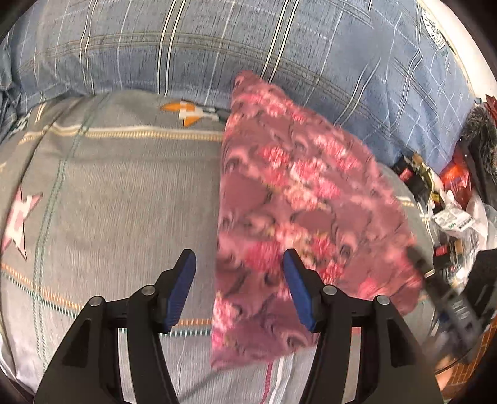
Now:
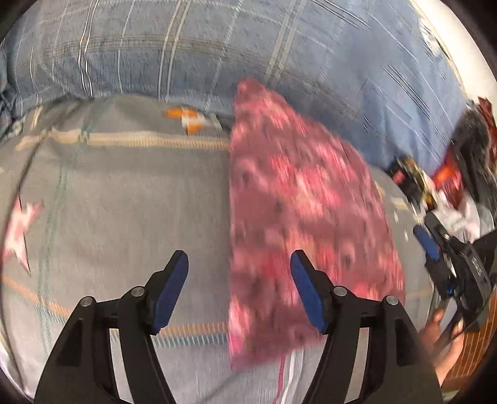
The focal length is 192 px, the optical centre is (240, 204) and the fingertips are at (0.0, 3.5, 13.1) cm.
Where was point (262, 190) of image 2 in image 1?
[252, 180]
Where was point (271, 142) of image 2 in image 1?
[265, 132]
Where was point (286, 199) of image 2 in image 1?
[277, 189]
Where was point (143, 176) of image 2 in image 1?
[136, 167]
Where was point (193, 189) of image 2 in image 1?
[185, 179]
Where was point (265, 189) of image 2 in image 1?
[256, 179]
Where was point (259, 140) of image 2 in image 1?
[253, 129]
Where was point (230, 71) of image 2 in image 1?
[227, 64]
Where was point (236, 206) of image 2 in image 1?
[225, 196]
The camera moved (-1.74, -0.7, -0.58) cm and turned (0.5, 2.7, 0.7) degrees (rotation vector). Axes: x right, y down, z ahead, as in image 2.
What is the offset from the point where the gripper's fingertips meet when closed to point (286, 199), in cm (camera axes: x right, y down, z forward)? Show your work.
Match in image 1: (277, 189)
Lens distortion: small
With the camera's turn undone = (277, 189) rotated by (-0.5, -2.7, -0.7) degrees = (267, 190)
Disparity in x = 267 - 286 = -19 px
Pixels from centre = 267 - 240 = 27 px
Depth = (focal length × move right - pixels from centre × move ahead) / disparity = (192 × (-1.74) - 27 × (-0.58)) / (-19) = (-334.08 - (-15.66)) / (-19) = -318.42 / (-19) = 16.8 cm
Right of the camera = (x - centre x) × depth / focal length = (286 - 240) × 16.8 / 192 = 4.0 cm
Down from the camera = (y - centre y) × depth / focal length = (199 - 204) × 16.8 / 192 = -0.4 cm
From the fingertips = (right, down, depth) - fingertips = (4.0, -0.4, 16.8) - (0.0, 3.5, 13.1) = (4.0, -3.9, 3.7) cm
Between the fingers? no
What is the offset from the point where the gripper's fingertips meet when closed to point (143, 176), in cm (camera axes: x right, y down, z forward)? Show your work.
Match in image 1: (136, 167)
Lens distortion: too large to triangulate
Estimated depth ≈ 18.5 cm
Right of the camera ≈ -10.5 cm
Down from the camera ≈ -3.1 cm
From the fingertips = (right, down, depth) - fingertips = (-10.5, -3.1, 18.5) - (0.0, 3.5, 13.1) = (-10.5, -6.6, 5.4) cm
Between the fingers? no
